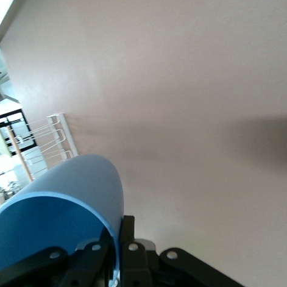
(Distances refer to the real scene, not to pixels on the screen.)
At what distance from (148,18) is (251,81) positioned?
0.201 meters

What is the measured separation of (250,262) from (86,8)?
23.89 inches

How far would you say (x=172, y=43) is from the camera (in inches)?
14.91

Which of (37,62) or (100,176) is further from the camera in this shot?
(37,62)

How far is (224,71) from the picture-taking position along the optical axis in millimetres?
335

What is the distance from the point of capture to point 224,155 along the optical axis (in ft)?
1.285

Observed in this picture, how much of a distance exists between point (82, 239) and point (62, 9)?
569mm

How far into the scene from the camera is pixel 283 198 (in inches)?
13.64

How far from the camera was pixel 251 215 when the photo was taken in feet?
1.312

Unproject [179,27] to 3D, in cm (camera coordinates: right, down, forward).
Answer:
(5.4, -17.7, 35.8)

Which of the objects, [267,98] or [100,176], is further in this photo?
[267,98]

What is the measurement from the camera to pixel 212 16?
31.6 centimetres

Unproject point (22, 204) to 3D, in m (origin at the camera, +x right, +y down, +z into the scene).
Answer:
(-0.082, 0.042, 0.157)

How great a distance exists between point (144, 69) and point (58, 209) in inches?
12.84

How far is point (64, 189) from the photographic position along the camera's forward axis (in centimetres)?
12.0

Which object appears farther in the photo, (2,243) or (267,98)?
(267,98)

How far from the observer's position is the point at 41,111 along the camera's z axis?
0.965 meters
